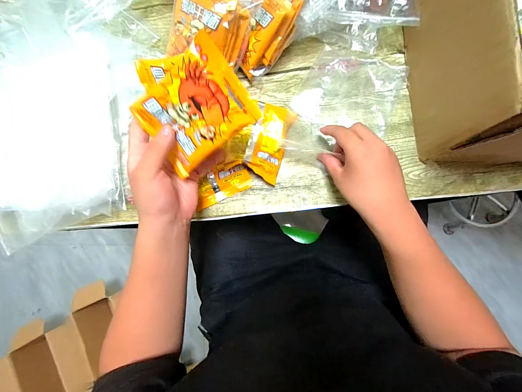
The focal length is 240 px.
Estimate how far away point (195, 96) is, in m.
0.245
